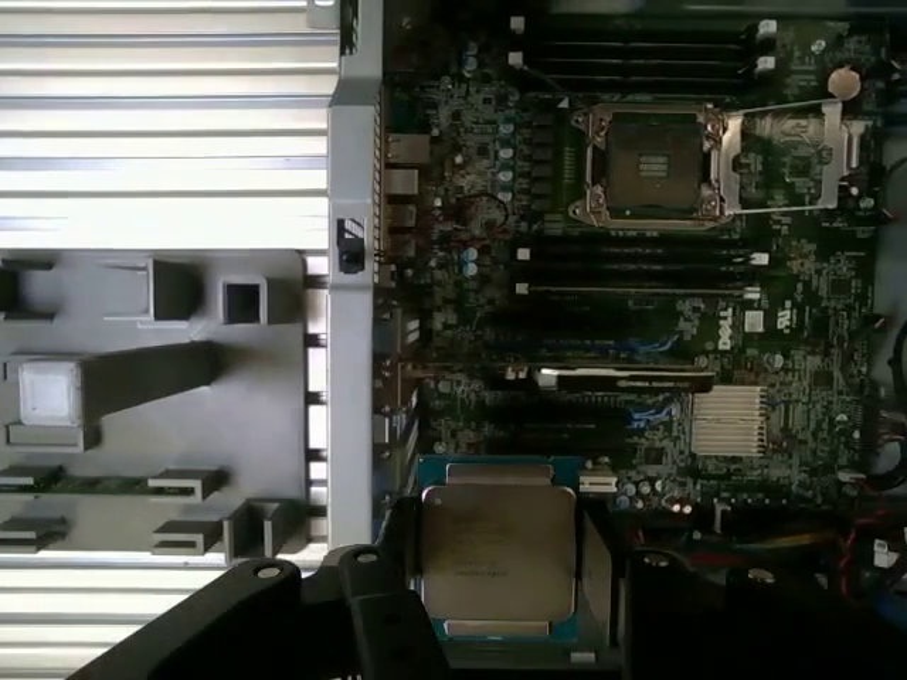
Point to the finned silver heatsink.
<730, 421>
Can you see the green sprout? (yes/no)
No.
